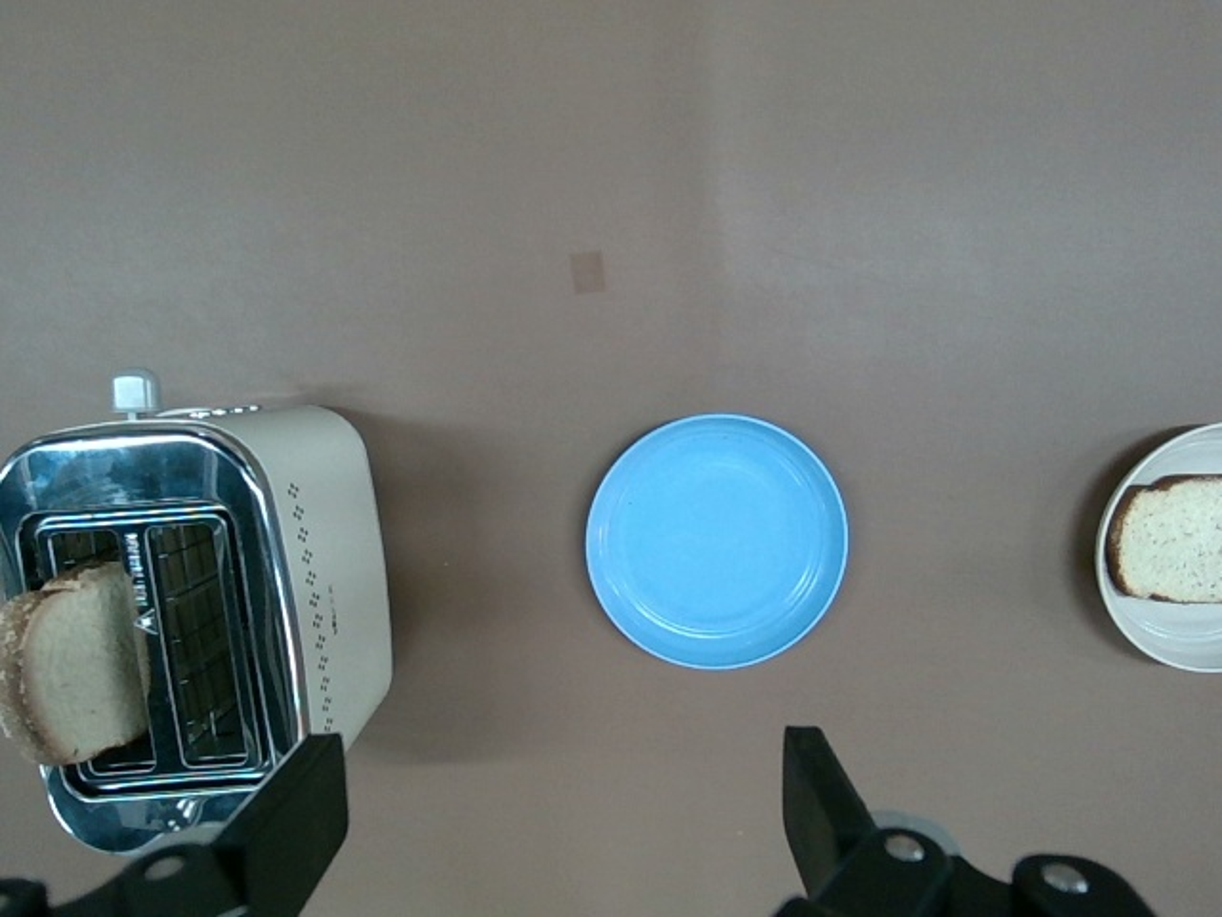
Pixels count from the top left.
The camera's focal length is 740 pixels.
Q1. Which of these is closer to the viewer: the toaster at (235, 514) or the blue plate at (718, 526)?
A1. toaster

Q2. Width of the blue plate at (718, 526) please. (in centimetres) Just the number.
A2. 20

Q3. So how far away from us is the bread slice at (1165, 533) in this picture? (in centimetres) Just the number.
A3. 56

